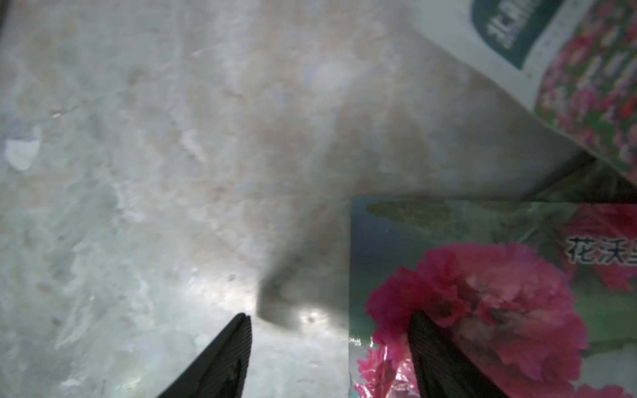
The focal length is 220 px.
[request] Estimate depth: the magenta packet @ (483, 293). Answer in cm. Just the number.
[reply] 8.7
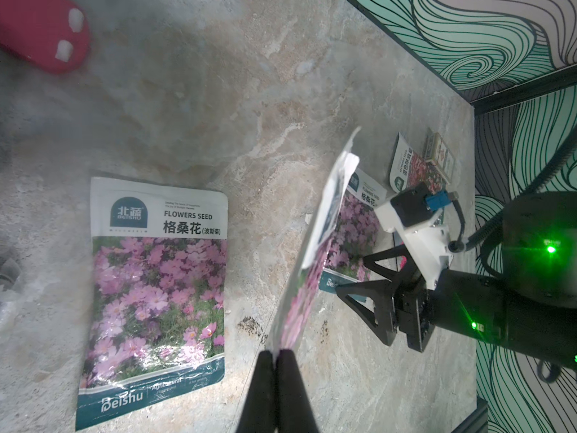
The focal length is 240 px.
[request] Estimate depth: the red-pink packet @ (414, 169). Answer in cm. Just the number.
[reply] 45.9
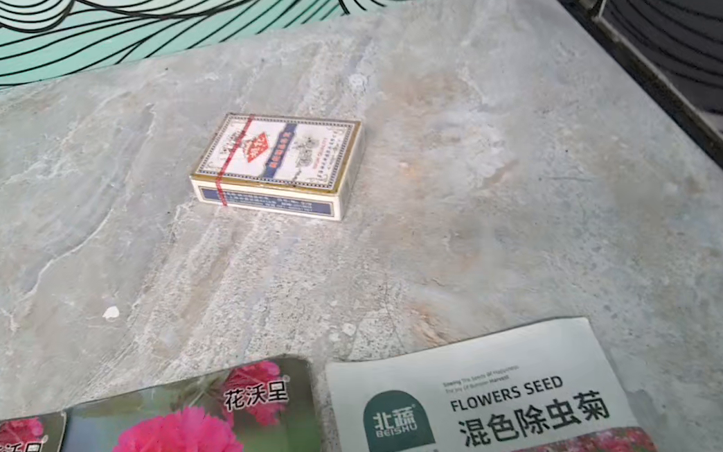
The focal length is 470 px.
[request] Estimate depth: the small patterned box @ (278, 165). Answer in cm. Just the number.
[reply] 26.2
